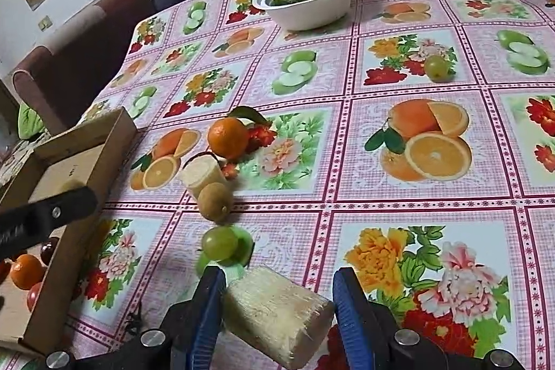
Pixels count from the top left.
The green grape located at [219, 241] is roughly 2.4 centimeters across.
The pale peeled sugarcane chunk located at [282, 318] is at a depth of 10.4 centimeters.
